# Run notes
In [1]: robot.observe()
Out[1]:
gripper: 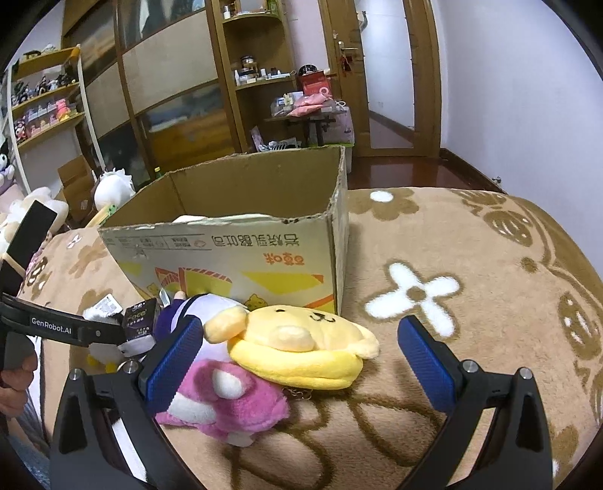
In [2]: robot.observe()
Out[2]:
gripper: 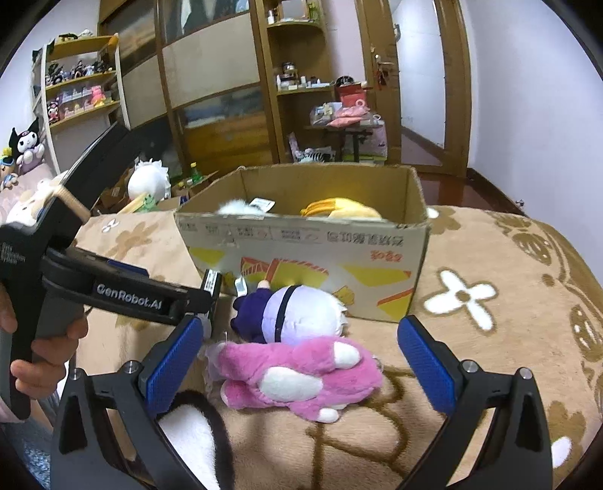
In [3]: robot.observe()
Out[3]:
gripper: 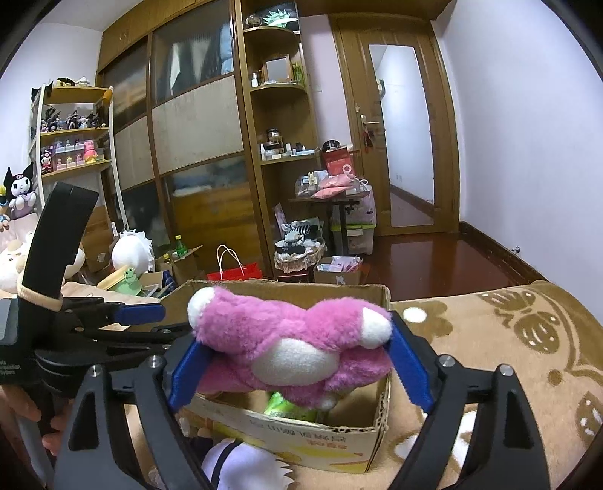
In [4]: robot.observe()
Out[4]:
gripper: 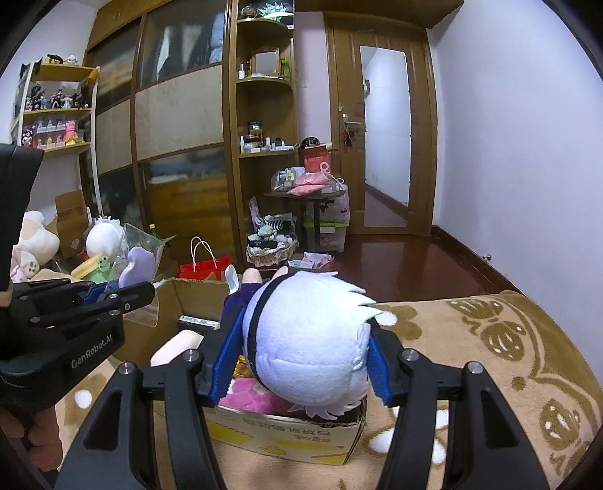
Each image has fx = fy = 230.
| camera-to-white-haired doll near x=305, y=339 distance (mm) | 86 |
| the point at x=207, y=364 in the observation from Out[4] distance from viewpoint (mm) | 69 |
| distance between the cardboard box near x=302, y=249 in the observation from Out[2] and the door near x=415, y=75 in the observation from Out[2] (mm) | 1955 |
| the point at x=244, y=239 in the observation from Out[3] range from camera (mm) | 1421 |
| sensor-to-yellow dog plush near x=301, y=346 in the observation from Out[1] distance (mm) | 104 |
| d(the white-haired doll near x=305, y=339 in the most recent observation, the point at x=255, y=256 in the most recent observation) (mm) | 1142 |
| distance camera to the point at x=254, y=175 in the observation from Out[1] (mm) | 259 |
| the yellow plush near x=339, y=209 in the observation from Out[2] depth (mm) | 237 |
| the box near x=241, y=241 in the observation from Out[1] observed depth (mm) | 136 |
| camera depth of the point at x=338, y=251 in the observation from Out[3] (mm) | 1441 |
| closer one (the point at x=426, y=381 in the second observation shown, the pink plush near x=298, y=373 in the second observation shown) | point at x=426, y=381 in the second observation shown |
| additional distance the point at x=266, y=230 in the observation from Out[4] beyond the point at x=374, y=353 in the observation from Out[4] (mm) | 1186 |
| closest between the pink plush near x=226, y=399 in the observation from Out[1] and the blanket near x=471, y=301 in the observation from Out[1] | pink plush |
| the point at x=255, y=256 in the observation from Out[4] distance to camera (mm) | 1203 |
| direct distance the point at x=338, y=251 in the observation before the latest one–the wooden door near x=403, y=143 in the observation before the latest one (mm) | 1039 |
